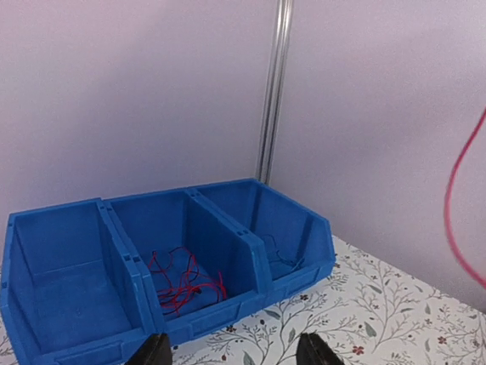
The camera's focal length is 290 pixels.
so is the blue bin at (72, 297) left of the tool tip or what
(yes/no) Yes
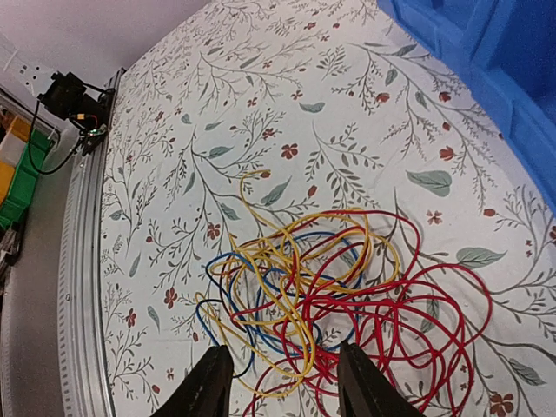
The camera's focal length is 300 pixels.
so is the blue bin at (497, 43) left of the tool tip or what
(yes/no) No
